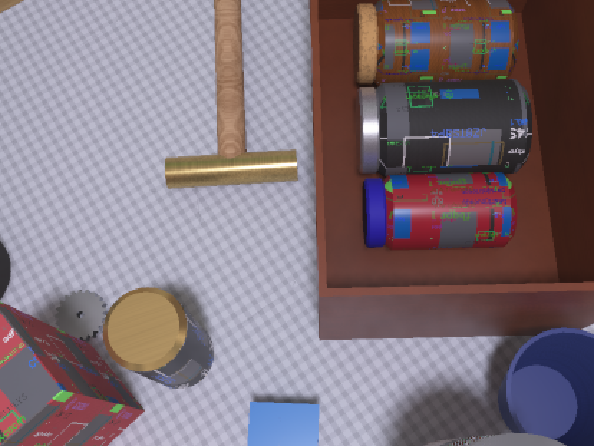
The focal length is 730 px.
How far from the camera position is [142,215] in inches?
24.39

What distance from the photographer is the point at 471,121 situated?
1.814ft

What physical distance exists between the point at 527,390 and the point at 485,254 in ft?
0.36

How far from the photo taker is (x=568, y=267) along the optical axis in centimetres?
56.5

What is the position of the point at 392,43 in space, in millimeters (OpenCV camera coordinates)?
(77, -144, 580)

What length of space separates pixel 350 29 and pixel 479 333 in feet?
0.97

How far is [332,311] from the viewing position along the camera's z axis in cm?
46.8

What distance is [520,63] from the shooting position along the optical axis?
64.9 cm

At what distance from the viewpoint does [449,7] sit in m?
0.59

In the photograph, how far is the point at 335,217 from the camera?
61.1cm

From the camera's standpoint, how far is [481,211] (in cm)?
54.8

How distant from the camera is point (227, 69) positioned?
0.63 meters

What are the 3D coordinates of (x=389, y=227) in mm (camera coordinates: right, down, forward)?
(71, 3, 555)

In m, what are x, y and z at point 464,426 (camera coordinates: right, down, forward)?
(0.128, 0.156, 0.561)
